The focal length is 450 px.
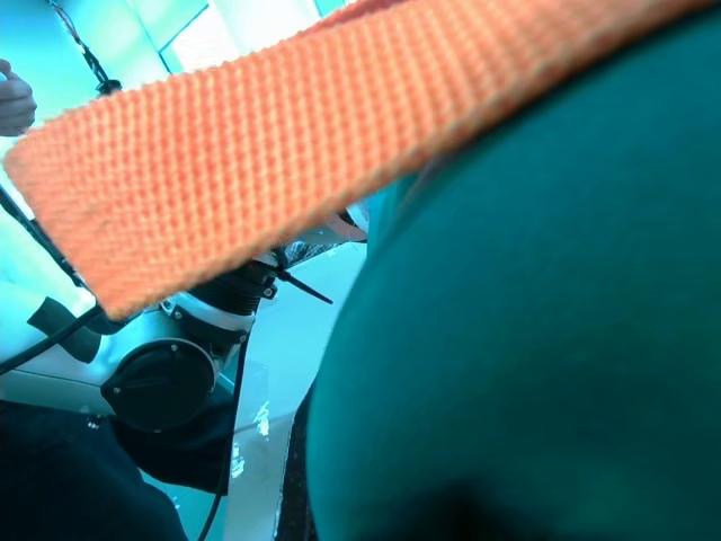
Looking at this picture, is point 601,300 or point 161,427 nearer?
point 601,300

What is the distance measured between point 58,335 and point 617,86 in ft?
1.017

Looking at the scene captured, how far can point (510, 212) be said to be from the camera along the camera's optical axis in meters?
0.048

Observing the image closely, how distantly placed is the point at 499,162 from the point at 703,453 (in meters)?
0.040

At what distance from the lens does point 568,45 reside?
1.80 inches

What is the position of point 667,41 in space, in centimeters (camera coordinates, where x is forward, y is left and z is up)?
(4.1, -2.9, 2.1)

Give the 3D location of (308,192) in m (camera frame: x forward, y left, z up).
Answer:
(0.050, 0.005, 0.009)

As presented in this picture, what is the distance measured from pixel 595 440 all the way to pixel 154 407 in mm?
288

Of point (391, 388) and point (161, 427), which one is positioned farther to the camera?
point (161, 427)

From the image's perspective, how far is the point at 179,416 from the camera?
0.289 metres

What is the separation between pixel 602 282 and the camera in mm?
47

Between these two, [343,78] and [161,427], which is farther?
[161,427]

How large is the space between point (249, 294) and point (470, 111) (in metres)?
0.260

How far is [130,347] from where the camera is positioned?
278 millimetres

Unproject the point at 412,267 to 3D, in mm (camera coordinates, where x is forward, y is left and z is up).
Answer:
(55, -7, 0)

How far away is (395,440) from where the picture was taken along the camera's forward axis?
0.059m

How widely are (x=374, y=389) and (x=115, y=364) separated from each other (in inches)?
10.68

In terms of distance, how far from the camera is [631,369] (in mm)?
49

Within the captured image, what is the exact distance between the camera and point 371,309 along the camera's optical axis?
0.059 m

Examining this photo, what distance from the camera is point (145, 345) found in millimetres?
274
